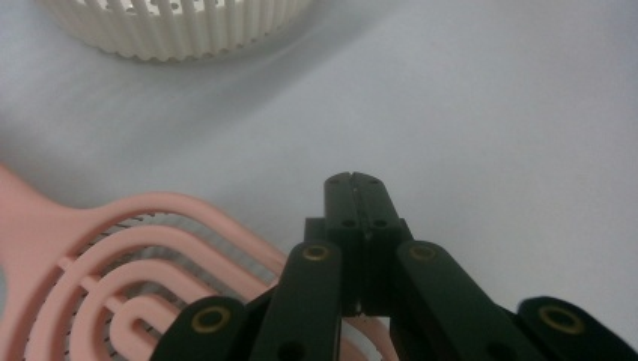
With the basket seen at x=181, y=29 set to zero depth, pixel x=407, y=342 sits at -59 mm.
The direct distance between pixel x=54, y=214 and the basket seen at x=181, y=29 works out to 80 mm.
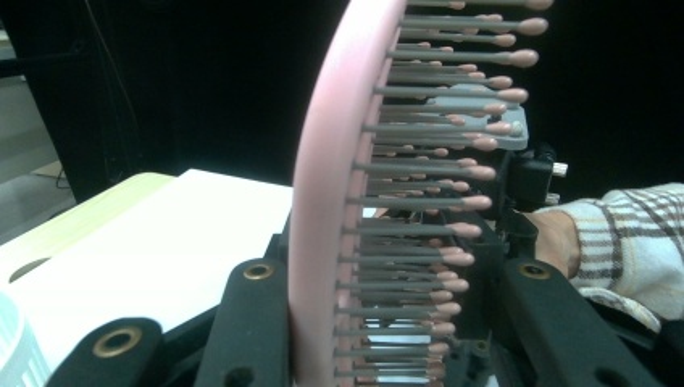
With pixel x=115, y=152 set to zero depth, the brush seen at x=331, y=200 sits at -1237 mm.
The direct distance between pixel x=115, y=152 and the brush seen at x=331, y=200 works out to 1504 mm.
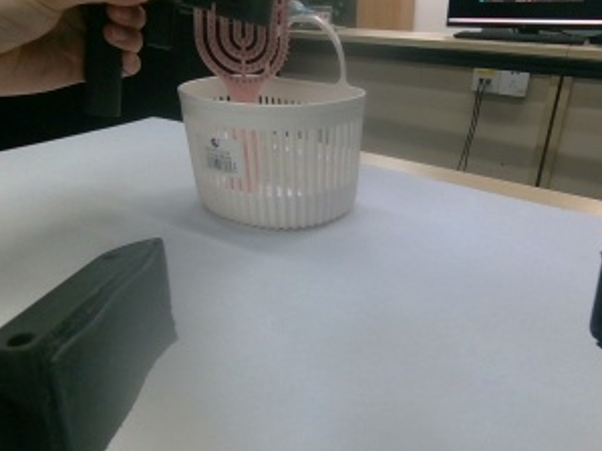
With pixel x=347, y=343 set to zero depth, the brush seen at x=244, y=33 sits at 105 mm.
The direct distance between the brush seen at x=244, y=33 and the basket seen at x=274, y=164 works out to 107 mm.
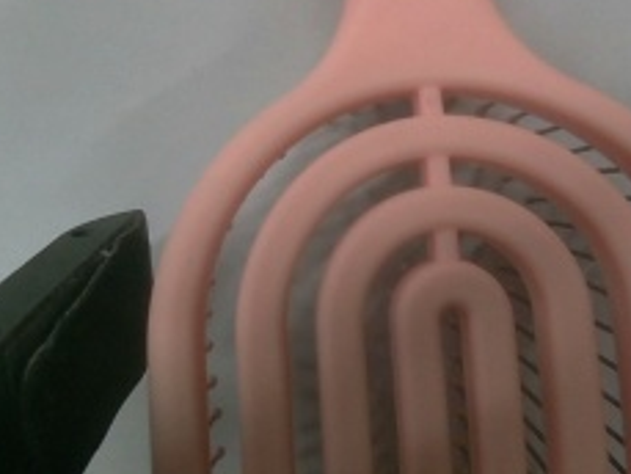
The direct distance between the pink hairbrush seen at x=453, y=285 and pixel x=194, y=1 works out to 72 mm.
